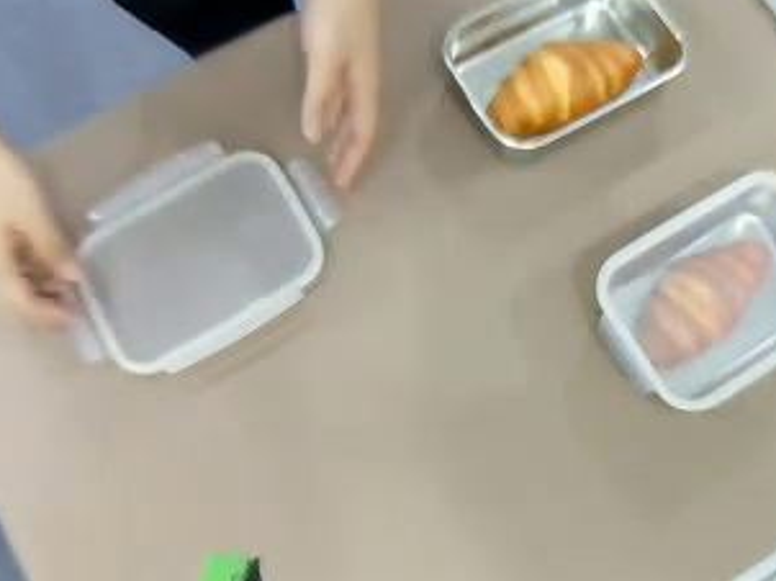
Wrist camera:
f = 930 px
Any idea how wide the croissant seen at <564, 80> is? 0.063 meters
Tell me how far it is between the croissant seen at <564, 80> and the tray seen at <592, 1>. 0.114 meters
